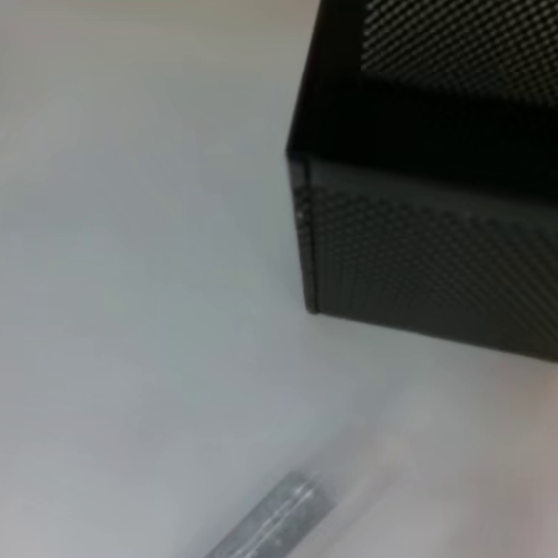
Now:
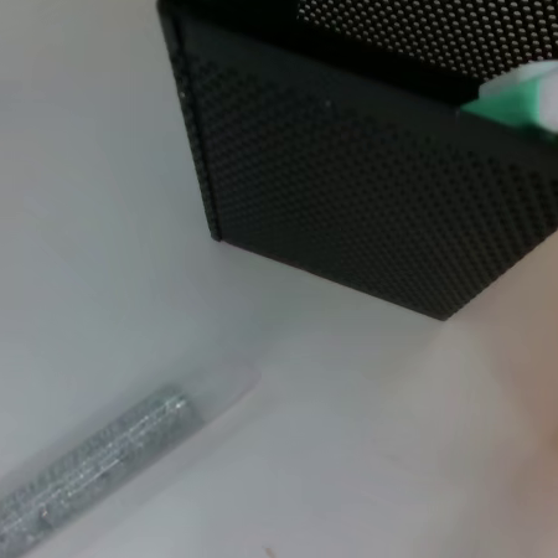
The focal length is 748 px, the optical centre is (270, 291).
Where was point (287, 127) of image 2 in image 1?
[414, 234]
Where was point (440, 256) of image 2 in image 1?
out of view
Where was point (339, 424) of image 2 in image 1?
[471, 487]
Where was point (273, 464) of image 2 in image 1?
[411, 538]
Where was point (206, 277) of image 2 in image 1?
[309, 353]
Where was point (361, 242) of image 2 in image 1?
[478, 310]
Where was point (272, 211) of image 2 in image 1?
[381, 292]
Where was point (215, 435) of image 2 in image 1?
[347, 516]
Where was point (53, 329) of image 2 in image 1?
[168, 429]
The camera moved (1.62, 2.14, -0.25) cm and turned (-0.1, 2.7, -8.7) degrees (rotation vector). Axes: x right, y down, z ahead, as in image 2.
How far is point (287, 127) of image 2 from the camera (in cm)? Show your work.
In image 1: (414, 234)
Lens distortion: small
Corrected for the turn = (414, 234) rotated by (0.1, -2.7, 8.7) degrees = (385, 253)
Disparity in y = 253 - 127 = 126 px
Pixels from centre = 253 - 291 = -38 px
Depth = (focal length × move down - pixels from centre × move ahead) / disparity = (748 × 2.14 - (-38) × (-0.25)) / 126 = (1600.72 - 9.5) / 126 = 1591.22 / 126 = 12.6 cm
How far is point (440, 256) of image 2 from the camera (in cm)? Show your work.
In image 1: out of view, so can't triangulate
Depth ≈ 16.0 cm
